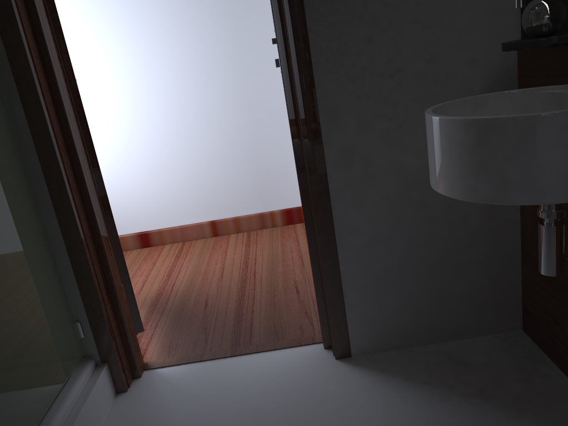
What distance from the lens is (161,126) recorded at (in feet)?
10.00

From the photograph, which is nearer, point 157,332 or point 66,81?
point 66,81

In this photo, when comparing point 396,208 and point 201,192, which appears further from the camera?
point 201,192

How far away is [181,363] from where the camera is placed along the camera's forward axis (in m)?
1.86

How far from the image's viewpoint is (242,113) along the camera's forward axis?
3039 millimetres

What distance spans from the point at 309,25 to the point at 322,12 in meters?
0.05

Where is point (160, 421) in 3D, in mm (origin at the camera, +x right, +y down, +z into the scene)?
(-394, 665, 1570)

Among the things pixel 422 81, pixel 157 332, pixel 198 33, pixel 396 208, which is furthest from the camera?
pixel 198 33

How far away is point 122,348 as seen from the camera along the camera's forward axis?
5.78 feet

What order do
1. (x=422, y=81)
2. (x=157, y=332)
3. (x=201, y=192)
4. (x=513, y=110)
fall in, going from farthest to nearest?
(x=201, y=192), (x=157, y=332), (x=422, y=81), (x=513, y=110)

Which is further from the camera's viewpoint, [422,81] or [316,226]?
[316,226]

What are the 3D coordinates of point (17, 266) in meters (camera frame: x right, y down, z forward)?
(-0.74, 0.15, 1.37)

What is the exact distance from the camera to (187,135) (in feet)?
10.1

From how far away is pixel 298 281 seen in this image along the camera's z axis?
7.83 ft

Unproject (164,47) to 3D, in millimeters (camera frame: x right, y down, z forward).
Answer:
(-708, -981, 2915)

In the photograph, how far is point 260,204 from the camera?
321cm

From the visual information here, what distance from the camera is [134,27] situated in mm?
2879

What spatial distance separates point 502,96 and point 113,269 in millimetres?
1335

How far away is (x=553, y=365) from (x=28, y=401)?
154 centimetres

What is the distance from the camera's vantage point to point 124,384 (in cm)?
174

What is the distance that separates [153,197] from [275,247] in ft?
2.94

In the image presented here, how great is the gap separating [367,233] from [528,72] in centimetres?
67

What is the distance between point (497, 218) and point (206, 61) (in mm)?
2002
